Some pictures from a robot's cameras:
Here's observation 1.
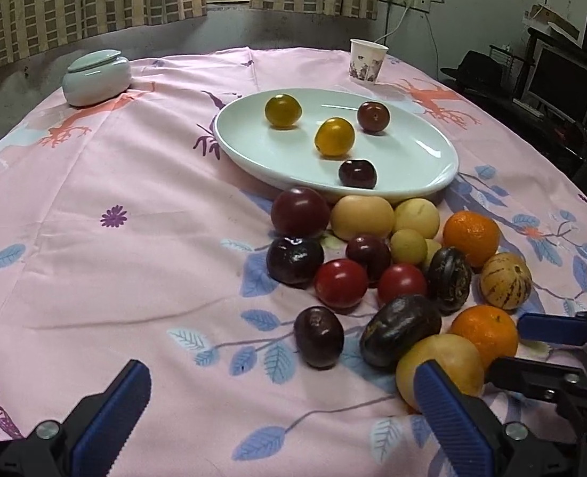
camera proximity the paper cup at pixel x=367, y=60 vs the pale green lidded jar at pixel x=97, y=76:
the pale green lidded jar
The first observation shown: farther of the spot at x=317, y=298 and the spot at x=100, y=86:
the spot at x=100, y=86
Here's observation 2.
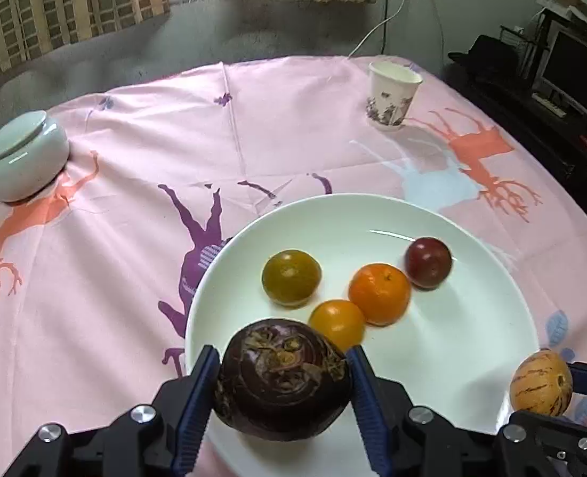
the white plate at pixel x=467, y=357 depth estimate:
0.21m
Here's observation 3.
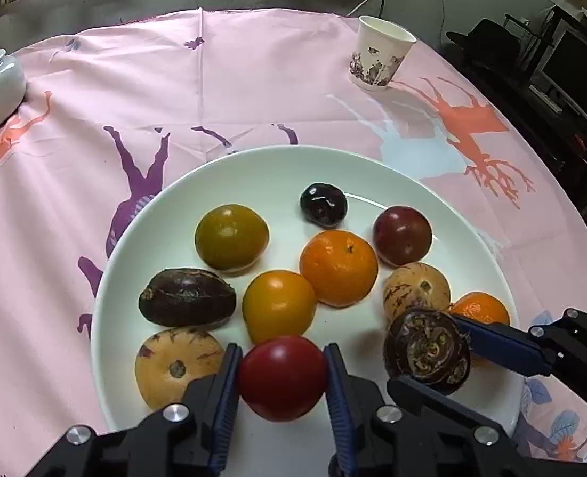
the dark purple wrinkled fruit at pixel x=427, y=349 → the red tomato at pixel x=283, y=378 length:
0.07m
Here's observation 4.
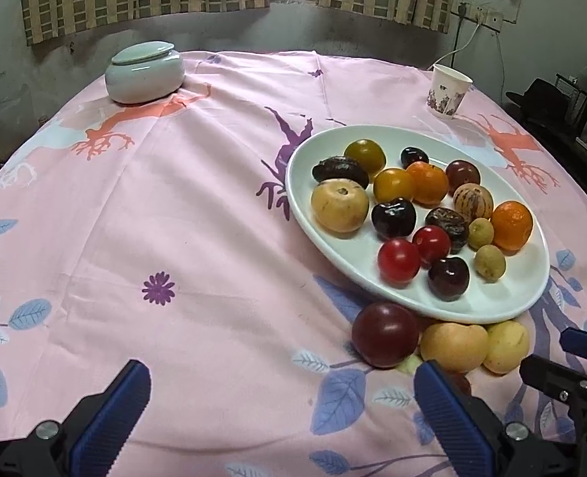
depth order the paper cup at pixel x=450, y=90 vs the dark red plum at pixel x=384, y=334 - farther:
the paper cup
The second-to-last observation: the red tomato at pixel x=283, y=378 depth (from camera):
0.10m
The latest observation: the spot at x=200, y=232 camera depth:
0.26m
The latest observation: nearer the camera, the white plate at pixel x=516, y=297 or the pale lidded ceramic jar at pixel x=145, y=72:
the white plate
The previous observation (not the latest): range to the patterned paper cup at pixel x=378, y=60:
0.34m
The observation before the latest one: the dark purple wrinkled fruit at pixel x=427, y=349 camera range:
0.13m
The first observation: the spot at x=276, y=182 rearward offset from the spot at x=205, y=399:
0.11m
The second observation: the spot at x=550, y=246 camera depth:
0.29m
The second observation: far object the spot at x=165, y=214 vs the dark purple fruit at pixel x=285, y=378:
the spot at x=165, y=214
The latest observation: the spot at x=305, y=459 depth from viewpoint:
0.15m
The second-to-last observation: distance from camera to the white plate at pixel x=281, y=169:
0.23m
